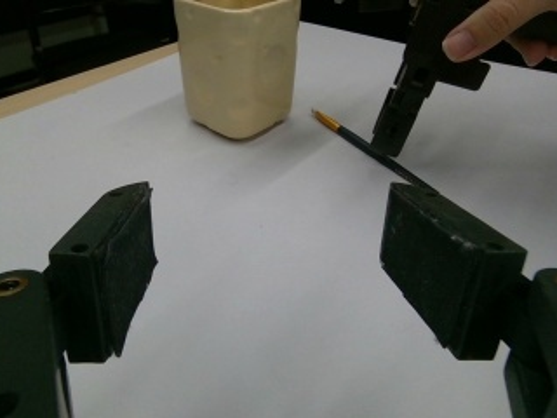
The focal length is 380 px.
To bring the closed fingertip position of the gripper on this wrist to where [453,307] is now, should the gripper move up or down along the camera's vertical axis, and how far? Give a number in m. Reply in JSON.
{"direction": "down", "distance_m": 0.018}

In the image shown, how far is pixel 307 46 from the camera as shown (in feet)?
1.773

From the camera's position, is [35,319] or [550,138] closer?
[35,319]

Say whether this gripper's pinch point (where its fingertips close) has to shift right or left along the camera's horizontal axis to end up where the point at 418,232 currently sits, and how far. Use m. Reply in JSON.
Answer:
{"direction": "right", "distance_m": 0.033}

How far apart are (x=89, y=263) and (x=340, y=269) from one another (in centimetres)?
18.3

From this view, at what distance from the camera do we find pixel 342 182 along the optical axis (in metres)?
0.300

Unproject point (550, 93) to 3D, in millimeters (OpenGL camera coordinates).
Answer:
(298, 127, -441)

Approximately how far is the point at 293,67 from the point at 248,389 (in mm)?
260

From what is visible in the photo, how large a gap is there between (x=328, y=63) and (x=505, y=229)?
0.313 metres

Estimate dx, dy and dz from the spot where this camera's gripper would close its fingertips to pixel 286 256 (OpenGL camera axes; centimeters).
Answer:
(0.4, -2.8, -12.7)

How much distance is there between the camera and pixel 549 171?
0.323 m

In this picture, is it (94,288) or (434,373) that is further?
(434,373)

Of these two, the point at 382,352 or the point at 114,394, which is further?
the point at 382,352

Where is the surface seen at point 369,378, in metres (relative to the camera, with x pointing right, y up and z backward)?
(0.043, -0.081, -0.184)

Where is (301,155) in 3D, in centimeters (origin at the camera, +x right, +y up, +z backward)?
(1.9, 4.5, -32.7)

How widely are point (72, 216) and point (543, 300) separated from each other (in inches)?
10.62

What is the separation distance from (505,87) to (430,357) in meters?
0.376

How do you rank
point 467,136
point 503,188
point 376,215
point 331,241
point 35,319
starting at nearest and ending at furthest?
point 35,319 < point 331,241 < point 376,215 < point 503,188 < point 467,136

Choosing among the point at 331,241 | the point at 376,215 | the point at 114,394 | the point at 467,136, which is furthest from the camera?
the point at 467,136

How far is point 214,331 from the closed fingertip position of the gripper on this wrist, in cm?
11.1

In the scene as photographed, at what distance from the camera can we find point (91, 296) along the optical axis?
69 millimetres

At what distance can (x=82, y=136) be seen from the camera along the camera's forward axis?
0.338 meters

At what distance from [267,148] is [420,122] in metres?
0.157

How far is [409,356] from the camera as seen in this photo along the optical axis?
194mm

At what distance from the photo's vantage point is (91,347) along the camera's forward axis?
0.072m

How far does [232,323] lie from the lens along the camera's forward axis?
7.94 inches

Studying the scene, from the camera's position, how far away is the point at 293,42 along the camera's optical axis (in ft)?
1.032
